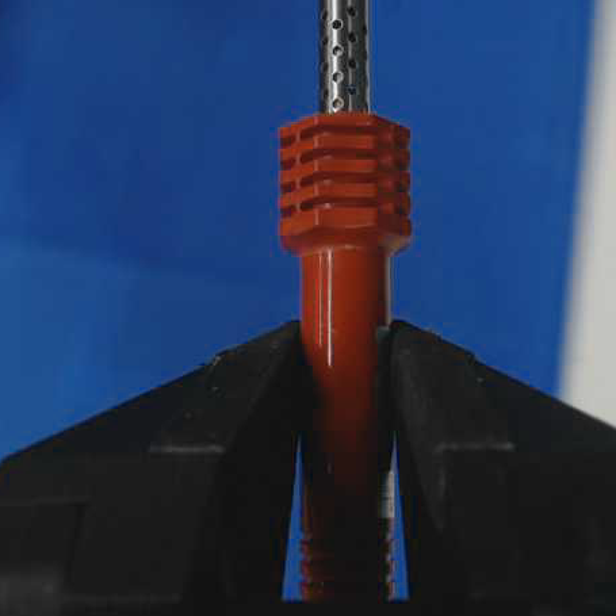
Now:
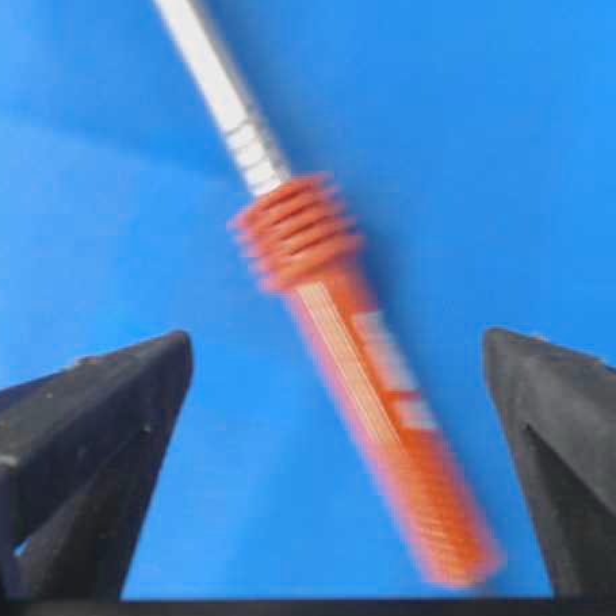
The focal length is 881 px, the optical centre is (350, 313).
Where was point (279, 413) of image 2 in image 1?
hidden
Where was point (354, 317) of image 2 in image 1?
moved
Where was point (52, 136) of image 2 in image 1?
[46, 245]
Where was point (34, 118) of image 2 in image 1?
[34, 234]
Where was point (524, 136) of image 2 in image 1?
hidden
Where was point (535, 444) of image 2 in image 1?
on the gripper
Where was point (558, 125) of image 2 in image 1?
hidden
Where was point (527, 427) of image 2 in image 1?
on the gripper
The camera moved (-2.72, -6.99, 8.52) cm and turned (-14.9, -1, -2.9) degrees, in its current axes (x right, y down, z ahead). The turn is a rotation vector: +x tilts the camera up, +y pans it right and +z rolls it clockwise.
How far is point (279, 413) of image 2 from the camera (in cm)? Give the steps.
Match in image 1: hidden, so can't triangulate
Estimated depth ≈ 22.5 cm
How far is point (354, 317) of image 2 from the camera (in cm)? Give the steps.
Match in image 1: it moved, so can't triangulate
Estimated depth ≈ 21.4 cm
